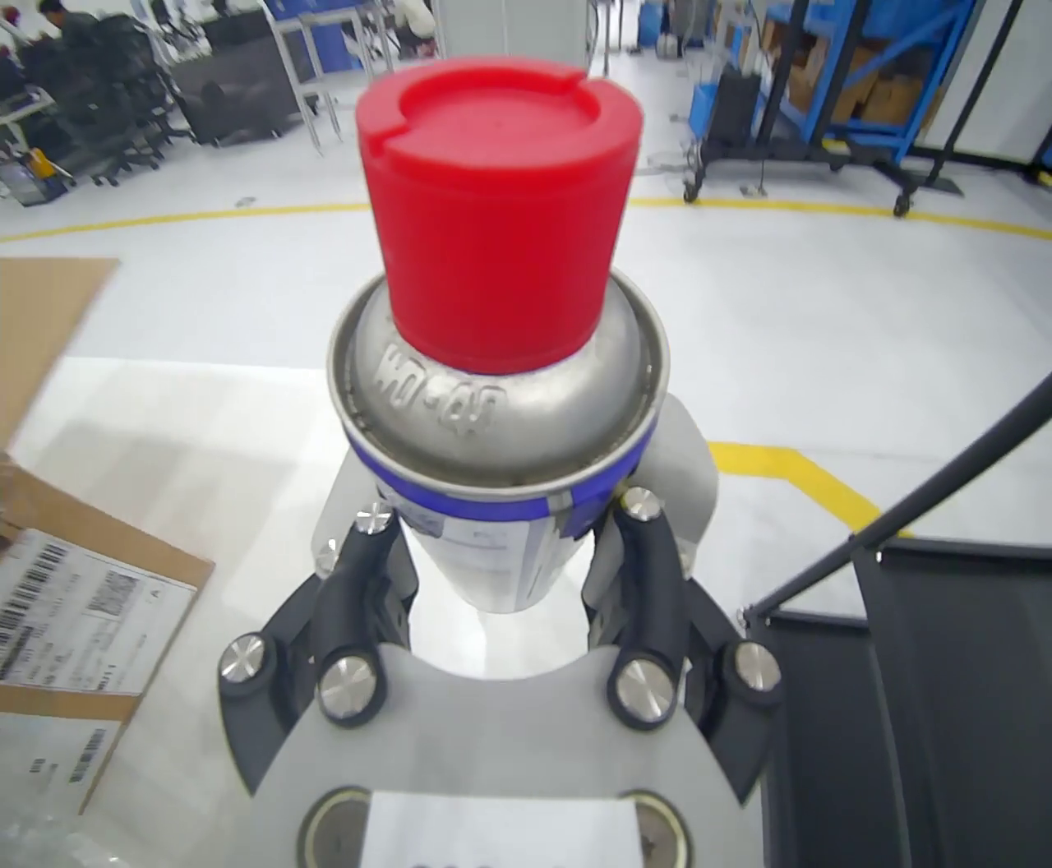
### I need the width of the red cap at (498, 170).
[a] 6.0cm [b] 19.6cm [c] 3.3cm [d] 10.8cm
[c]

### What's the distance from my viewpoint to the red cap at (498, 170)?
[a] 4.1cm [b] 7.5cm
[a]

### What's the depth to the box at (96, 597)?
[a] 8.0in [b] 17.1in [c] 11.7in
[a]

